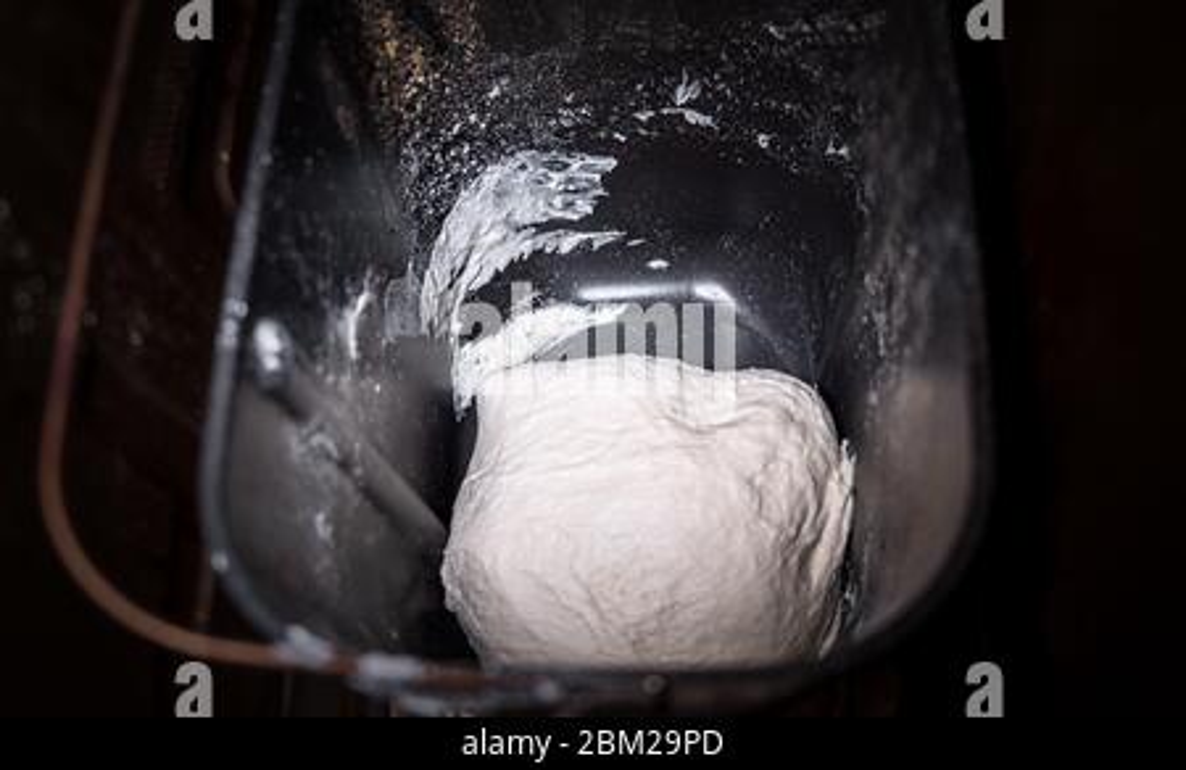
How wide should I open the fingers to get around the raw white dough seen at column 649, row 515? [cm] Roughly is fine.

12 centimeters.

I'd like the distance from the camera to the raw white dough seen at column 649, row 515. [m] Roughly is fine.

0.45 meters.

